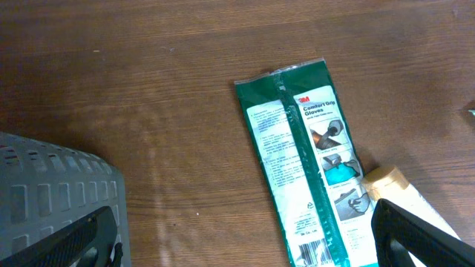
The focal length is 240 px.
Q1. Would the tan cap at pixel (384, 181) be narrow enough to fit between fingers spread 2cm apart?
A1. No

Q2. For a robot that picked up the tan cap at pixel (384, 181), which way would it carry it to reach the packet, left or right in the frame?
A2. left

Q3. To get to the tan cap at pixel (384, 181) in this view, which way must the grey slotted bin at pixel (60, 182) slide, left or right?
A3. right

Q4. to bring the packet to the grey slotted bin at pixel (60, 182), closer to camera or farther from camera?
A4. closer

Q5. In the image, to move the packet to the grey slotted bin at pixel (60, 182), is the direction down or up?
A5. down

